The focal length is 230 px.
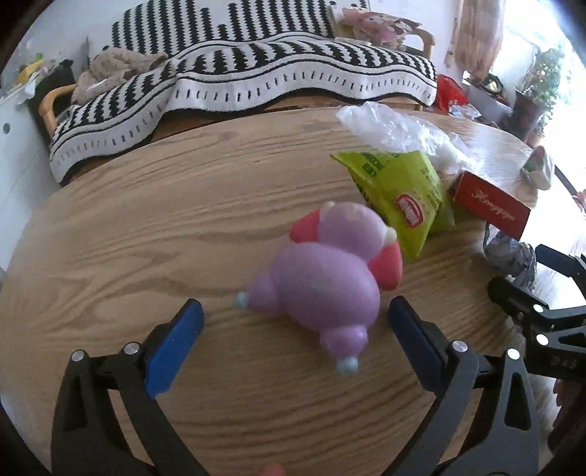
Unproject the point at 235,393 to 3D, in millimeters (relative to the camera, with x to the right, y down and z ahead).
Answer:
(-29, 77, 90)

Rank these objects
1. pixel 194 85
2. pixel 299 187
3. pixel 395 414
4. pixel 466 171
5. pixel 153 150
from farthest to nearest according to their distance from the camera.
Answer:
pixel 194 85, pixel 153 150, pixel 299 187, pixel 466 171, pixel 395 414

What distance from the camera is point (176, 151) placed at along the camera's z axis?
215 millimetres

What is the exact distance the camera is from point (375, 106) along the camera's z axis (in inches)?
7.06

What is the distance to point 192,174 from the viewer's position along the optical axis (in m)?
0.187

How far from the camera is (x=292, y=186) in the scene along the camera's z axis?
174mm

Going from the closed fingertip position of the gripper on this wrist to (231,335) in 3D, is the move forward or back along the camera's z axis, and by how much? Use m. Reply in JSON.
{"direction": "back", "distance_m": 0.022}

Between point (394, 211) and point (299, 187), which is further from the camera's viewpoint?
point (299, 187)

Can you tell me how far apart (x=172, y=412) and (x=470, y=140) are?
458 millimetres

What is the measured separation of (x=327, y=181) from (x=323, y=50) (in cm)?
70.0

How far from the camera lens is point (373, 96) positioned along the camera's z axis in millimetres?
703

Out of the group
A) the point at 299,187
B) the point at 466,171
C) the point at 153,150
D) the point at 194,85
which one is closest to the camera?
the point at 466,171

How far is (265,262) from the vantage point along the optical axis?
0.135 meters

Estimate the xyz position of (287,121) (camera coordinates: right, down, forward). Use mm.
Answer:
(-7, -138, 241)

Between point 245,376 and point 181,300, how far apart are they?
0.059 metres

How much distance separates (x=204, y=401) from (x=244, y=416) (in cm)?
2.2

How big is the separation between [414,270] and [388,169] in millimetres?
65

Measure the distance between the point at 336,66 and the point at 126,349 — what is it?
2.751 ft

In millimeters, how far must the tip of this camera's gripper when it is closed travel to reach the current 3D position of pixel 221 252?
54

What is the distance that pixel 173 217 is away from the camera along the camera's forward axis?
0.516 ft

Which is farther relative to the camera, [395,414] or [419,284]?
[419,284]

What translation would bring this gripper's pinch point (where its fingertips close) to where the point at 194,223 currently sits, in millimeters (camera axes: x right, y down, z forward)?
(-73, -46, 23)

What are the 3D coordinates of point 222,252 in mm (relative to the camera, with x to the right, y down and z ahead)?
(-46, 9, 139)

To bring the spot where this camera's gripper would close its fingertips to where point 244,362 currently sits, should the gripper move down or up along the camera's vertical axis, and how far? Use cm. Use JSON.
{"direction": "down", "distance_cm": 2.8}

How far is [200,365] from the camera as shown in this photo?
98 mm

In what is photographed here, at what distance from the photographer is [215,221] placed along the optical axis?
0.154 meters
